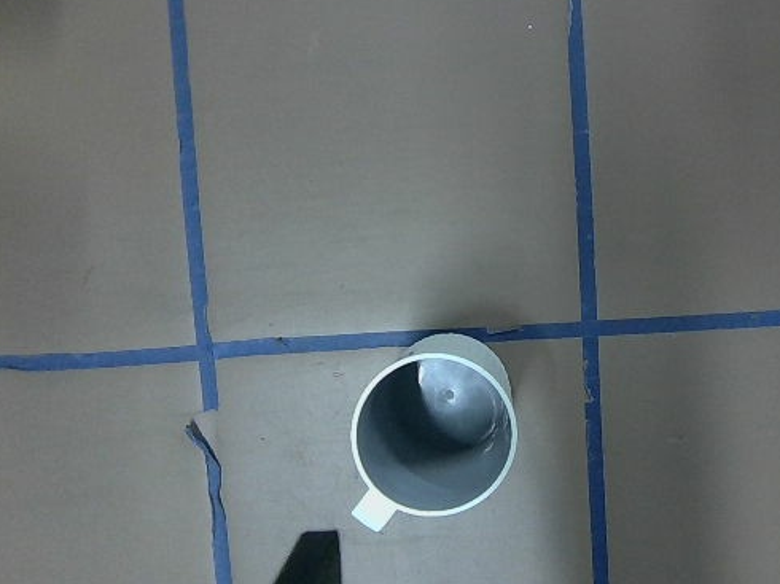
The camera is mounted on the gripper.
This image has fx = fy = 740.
Input: what sideways move puts the gripper in line with the cup?
Output: 59 mm to the left.
Input: Can you tell how far the cup is from the camera?
Output: About 462 mm.
